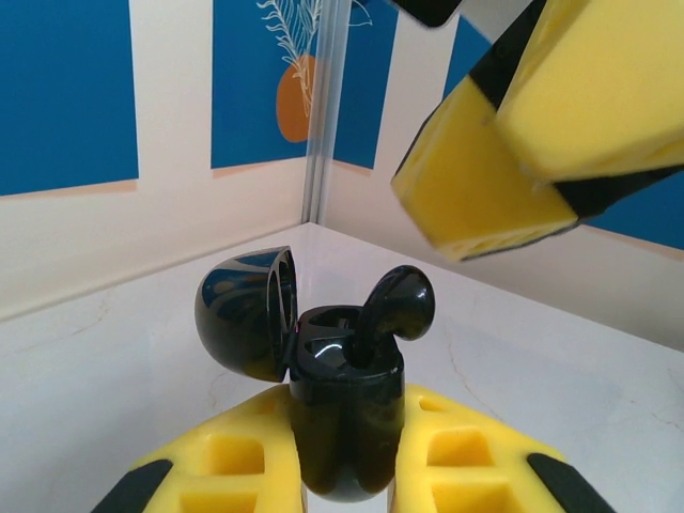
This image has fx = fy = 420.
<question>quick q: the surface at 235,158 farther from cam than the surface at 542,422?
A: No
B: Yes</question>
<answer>B</answer>
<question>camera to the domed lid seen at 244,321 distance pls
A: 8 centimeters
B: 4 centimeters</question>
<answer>A</answer>
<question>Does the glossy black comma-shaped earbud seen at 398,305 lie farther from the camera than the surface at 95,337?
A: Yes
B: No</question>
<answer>B</answer>
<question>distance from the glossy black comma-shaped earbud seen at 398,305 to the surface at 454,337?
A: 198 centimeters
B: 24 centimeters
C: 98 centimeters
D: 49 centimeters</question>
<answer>D</answer>
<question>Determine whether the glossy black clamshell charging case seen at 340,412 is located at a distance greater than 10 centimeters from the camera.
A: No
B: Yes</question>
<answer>A</answer>
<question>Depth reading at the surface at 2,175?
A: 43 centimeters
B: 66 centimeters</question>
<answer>A</answer>
